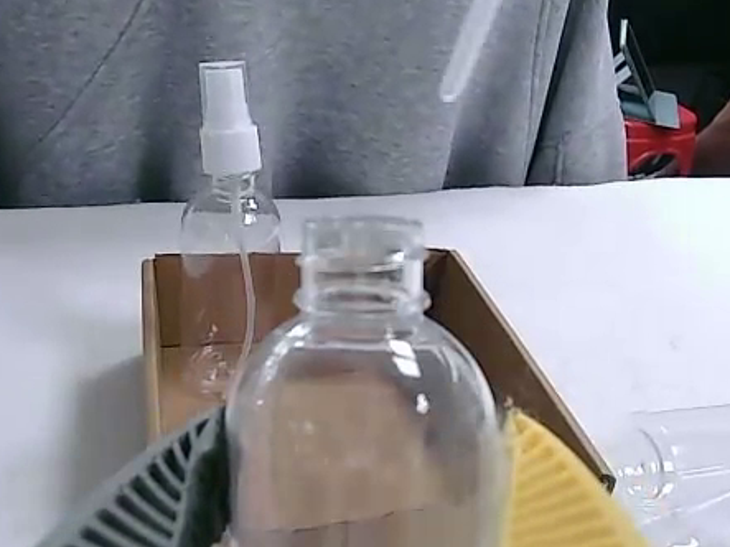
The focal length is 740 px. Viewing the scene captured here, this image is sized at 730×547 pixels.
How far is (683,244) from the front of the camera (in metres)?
0.51

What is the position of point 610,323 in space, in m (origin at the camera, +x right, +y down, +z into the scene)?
(0.138, 0.028, 0.429)

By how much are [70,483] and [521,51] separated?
40.4 centimetres

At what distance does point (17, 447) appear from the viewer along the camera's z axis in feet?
1.00

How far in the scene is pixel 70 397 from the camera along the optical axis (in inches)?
13.20

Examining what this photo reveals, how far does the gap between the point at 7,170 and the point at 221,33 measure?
0.18 m

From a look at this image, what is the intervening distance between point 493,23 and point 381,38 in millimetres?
80

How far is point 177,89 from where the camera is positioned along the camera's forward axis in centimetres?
48.0

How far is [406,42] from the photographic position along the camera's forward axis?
19.54 inches

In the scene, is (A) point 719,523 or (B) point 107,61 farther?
(B) point 107,61

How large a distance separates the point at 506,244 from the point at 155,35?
0.854 ft

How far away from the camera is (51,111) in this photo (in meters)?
0.47

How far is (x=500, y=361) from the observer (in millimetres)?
343

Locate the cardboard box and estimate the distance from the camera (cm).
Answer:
(473, 310), 36.7 cm

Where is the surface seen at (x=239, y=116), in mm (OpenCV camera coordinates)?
(-50, -63, 297)

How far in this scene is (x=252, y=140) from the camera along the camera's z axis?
0.30m

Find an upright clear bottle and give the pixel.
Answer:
(351, 373)

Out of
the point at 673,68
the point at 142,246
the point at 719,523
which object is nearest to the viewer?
the point at 719,523

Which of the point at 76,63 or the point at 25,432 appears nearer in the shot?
the point at 25,432
